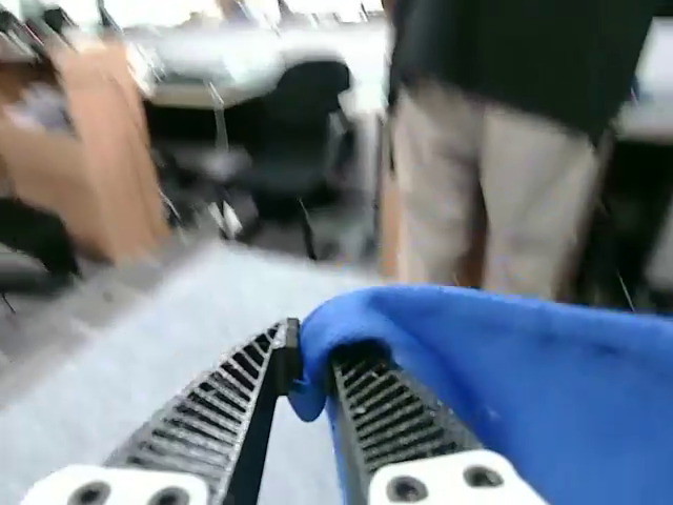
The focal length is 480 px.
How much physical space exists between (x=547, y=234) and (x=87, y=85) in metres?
1.224

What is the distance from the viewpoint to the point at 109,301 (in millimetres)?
1376

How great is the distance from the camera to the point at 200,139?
5.453 feet

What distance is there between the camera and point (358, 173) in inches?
71.35

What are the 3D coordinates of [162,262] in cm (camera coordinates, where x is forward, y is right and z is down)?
(152.5, -51.4, 5.2)

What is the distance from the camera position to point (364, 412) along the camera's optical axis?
0.293 feet

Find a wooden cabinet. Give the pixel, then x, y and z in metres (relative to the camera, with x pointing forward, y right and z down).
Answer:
(100, 158), at (1.408, -0.655, -0.257)

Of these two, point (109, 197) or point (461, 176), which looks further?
point (109, 197)

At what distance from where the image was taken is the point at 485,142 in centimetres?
72.7

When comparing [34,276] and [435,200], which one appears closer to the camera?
[435,200]

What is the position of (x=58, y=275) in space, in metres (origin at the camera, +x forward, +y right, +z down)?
(1.435, -0.793, 0.086)

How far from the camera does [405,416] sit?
8.8 cm

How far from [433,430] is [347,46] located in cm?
166.9

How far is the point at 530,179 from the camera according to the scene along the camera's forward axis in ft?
2.344

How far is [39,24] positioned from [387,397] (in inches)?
89.72

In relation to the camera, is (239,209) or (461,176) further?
(239,209)

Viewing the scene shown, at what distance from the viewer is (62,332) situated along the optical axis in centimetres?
127.6

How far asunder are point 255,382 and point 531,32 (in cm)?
63.8
